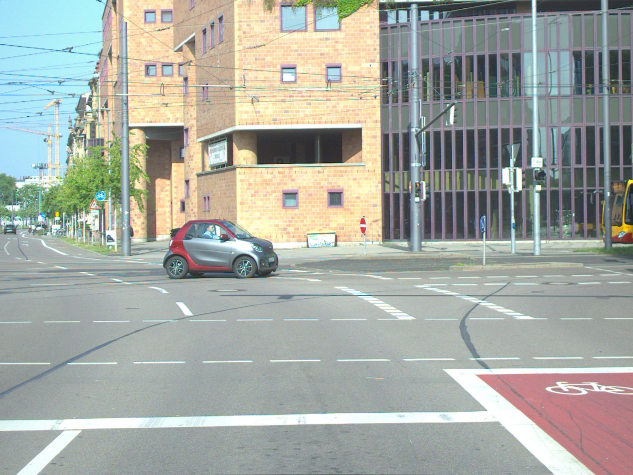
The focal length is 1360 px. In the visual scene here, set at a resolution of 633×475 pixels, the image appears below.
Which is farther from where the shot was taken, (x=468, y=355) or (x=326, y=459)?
(x=468, y=355)

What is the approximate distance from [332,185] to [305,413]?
62029 millimetres

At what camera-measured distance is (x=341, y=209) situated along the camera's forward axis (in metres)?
72.3

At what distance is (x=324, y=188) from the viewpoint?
72301mm

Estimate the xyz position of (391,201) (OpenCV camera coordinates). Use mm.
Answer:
(4014, -1907, 72170)

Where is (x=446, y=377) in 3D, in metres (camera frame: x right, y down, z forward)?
(1.23, 1.31, 12.83)

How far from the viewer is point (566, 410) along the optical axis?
1055 cm

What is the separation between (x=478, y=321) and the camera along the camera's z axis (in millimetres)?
20121

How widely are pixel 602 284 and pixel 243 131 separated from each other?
4695 cm

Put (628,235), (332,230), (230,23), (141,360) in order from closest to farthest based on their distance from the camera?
(141,360) → (628,235) → (332,230) → (230,23)

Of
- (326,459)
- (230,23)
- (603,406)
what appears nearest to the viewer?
(326,459)

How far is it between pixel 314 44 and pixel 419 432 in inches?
2507

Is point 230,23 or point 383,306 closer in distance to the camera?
point 383,306

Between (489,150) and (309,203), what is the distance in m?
11.0

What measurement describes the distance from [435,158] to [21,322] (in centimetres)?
4567

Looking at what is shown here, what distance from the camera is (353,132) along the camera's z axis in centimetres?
7475

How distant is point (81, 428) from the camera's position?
9654 millimetres

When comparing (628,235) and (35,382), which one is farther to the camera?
(628,235)

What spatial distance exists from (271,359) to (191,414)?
4017mm

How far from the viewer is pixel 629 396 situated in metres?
11.6

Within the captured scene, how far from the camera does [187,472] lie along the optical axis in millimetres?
8019

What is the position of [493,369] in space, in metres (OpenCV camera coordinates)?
(1.78, 1.31, 13.59)

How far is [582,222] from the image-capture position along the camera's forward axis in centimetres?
6883
